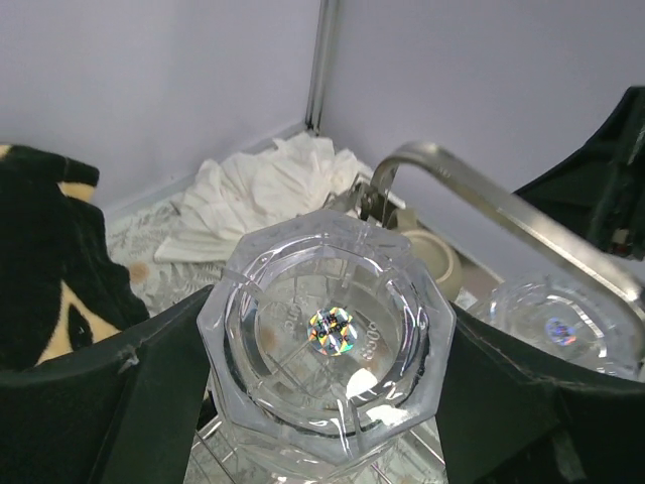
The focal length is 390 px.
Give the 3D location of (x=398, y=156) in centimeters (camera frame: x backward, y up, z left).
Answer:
(-26.3, 6.1, -4.9)

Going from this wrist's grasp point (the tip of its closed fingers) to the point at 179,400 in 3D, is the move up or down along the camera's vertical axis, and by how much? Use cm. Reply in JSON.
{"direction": "down", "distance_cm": 2.3}

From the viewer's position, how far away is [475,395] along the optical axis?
0.089m

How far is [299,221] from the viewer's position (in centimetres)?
11.3

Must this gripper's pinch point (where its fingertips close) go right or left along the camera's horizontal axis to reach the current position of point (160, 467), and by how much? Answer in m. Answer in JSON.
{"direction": "left", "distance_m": 0.037}

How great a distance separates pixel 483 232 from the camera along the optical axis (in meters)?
0.752

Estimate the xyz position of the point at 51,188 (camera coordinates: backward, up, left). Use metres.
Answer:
(-0.460, 0.071, 0.324)

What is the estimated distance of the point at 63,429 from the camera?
60 mm

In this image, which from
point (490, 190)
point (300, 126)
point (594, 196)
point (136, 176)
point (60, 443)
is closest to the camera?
point (60, 443)

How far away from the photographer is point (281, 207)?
2.090 feet

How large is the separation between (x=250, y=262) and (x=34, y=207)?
17.17 inches

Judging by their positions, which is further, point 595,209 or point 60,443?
point 595,209

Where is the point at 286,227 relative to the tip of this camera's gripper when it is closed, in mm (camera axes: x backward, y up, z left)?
(37, 24, 7)

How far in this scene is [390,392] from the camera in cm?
9.9

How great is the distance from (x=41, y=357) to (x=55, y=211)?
7.04 inches

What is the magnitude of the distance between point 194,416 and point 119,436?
45 millimetres

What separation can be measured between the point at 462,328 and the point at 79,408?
3.38 inches

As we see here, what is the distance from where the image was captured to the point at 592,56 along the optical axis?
0.492 m

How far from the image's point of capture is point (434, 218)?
2.705 ft

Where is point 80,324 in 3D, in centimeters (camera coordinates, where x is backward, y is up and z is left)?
(-39.3, -7.7, 24.8)

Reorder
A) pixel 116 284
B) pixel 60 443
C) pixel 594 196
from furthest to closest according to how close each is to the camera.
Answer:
pixel 116 284 > pixel 594 196 > pixel 60 443

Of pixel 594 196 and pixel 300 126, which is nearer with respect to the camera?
pixel 594 196

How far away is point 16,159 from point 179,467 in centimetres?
49.8

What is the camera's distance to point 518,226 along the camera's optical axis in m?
0.222

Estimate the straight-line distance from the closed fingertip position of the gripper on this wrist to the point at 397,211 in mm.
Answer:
140

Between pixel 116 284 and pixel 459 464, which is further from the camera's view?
pixel 116 284

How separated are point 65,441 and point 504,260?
791 mm
